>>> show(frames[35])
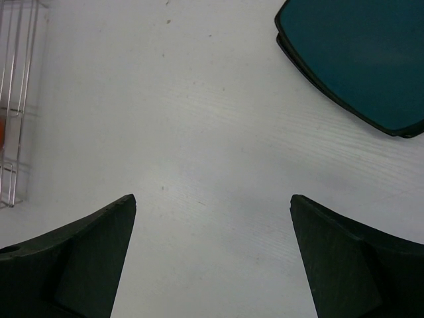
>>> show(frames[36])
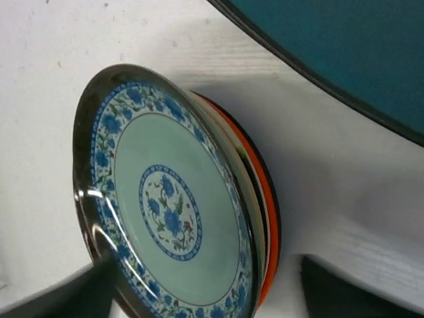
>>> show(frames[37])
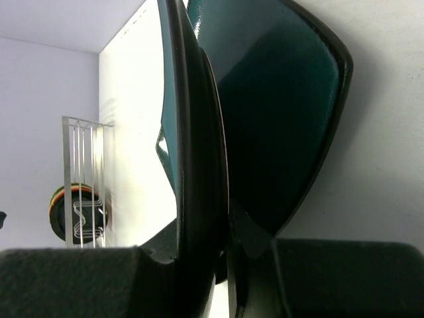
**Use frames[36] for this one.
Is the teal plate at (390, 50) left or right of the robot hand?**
Right.

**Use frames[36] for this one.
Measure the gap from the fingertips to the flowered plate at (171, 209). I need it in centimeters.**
~6.2 cm.

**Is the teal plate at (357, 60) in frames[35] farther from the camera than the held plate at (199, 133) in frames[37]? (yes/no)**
Yes.

